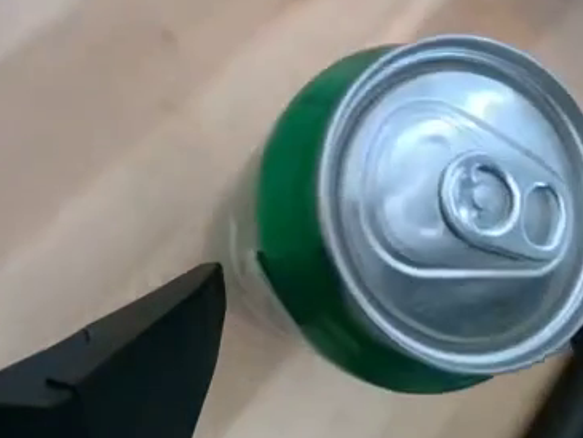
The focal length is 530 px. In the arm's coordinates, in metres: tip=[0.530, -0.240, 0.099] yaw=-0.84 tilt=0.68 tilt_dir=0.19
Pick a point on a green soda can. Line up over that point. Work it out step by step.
Green soda can: pixel (428, 219)
Where the gripper would land: (389, 292)
Gap right in the picture ≈ -0.007 m (measured in the arm's xy plane; from this camera angle, the point appears right of the landing spot)
Gap up in the picture ≈ 0.010 m
Picture right, in the arm's axes = (cos(yaw), sin(yaw)) = (cos(-0.84), sin(-0.84)) = (0.667, -0.745)
Picture up, in the arm's axes = (-sin(yaw), cos(yaw)) = (0.745, 0.667)
Move = gap right × picture right + gap up × picture up = -0.007 × (0.667, -0.745) + 0.010 × (0.745, 0.667) = (0.003, 0.012) m
Target = tip + move = (0.530, -0.240) + (0.003, 0.012) = (0.533, -0.228) m
Distance to move = √(0.003² + 0.012²) = 0.012 m
Already lined up (within 0.02 m)? 0.012 < 0.02, so yes
